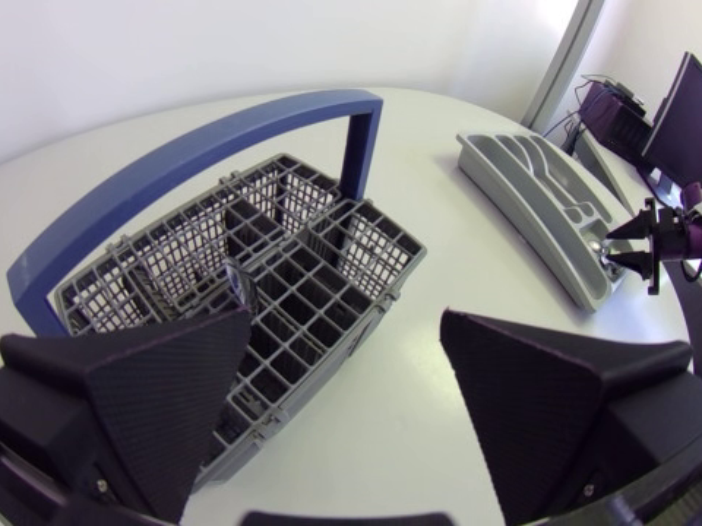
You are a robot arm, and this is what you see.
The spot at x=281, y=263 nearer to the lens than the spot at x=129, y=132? Yes.
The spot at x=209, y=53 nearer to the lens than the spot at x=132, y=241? No.
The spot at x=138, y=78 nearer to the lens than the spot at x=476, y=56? Yes.
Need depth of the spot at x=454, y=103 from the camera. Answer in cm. Roughly 74.6 cm.
